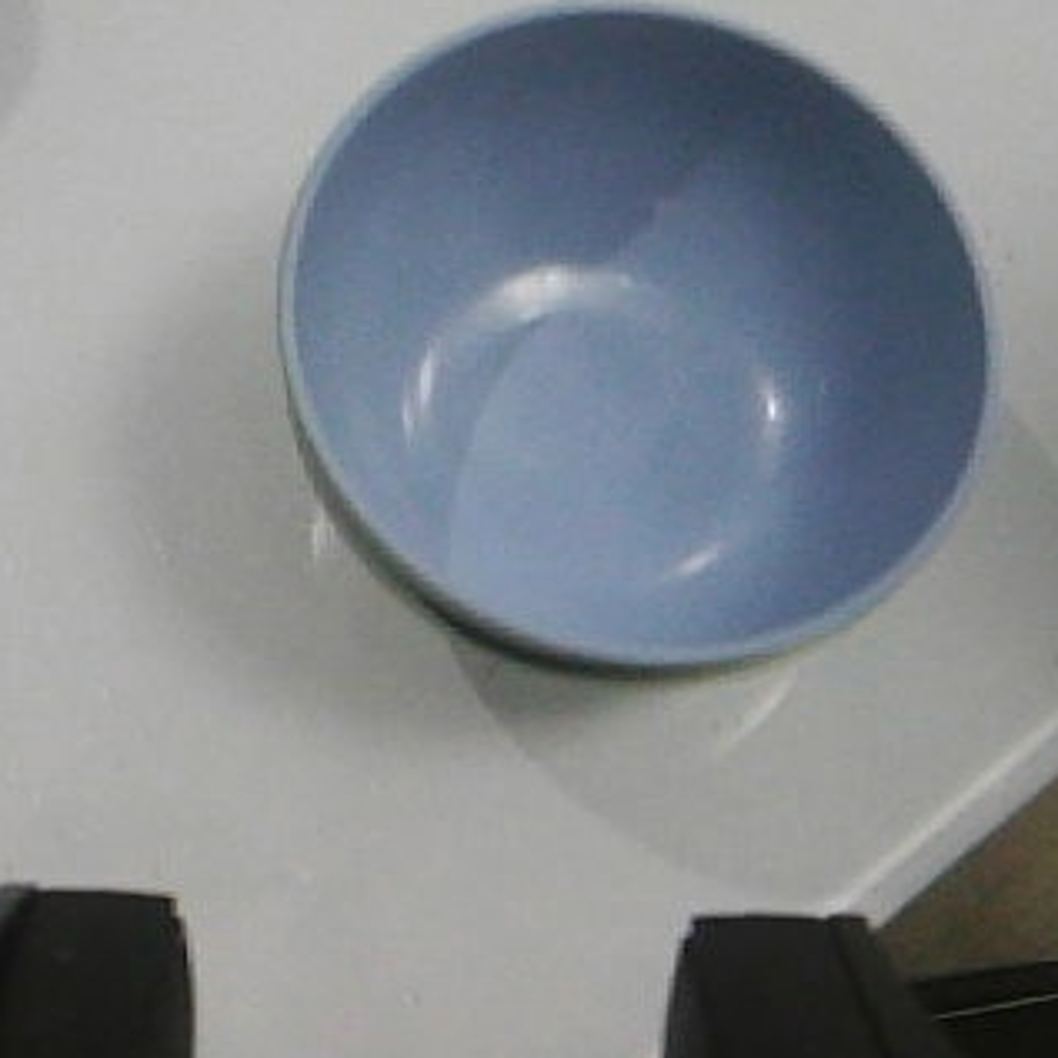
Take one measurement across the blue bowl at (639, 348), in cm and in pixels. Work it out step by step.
Real size ≈ 13.2 cm
Opposite edges: (282, 338), (986, 338)
Size in pixels = 986 - 282 = 704 px
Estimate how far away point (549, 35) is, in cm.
31.4
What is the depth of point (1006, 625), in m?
0.361
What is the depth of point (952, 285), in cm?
31.3
